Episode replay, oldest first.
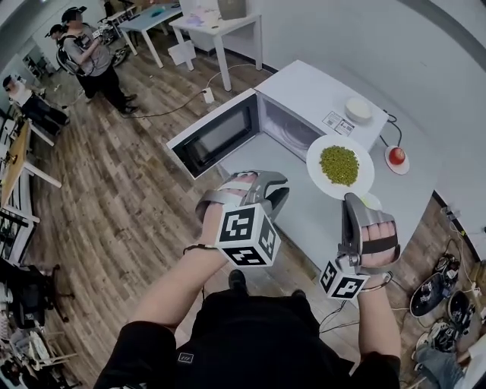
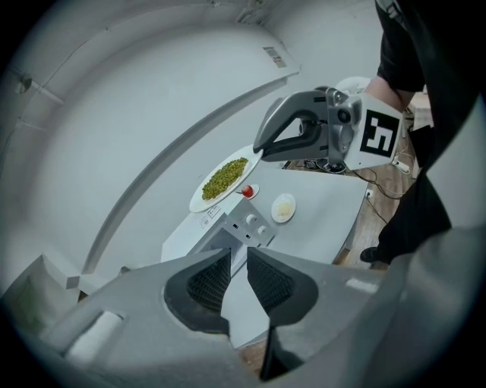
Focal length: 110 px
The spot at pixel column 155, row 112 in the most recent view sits 91 cm from the camera.
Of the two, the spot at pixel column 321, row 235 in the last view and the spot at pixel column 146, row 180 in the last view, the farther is the spot at pixel column 146, row 180 in the last view.
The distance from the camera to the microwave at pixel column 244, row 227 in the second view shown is 39 cm.
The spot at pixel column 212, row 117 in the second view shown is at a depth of 135 cm.
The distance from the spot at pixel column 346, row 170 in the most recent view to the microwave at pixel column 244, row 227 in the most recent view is 174 cm.
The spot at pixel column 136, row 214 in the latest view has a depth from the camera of 109 cm.
